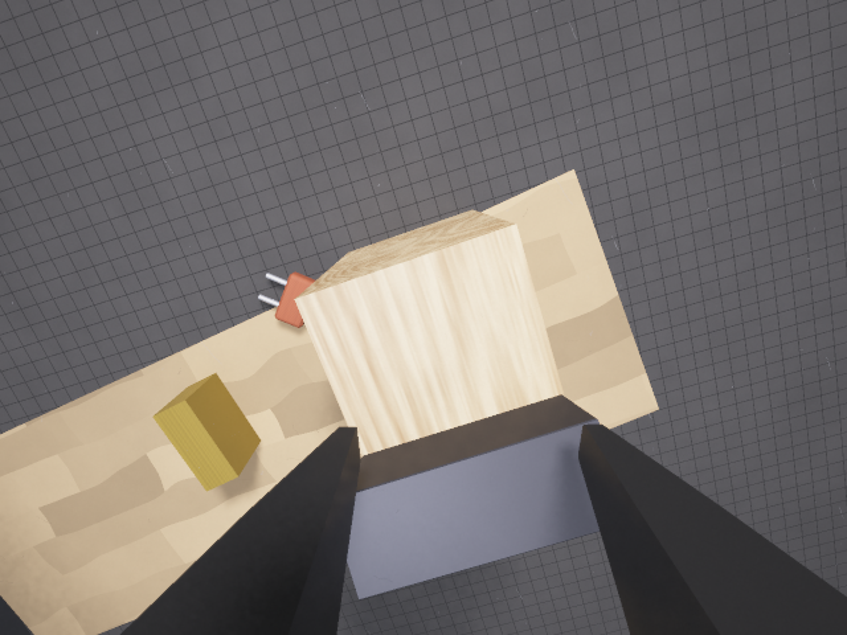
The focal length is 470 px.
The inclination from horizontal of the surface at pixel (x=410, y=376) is 0 deg.
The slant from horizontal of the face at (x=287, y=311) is 0 deg.
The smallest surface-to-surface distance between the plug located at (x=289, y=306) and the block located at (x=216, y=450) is 7.7 centimeters.
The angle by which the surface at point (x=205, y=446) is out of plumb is 89 deg.
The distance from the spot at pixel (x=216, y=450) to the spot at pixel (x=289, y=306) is 12.3 centimeters.
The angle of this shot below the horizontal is 75 deg.
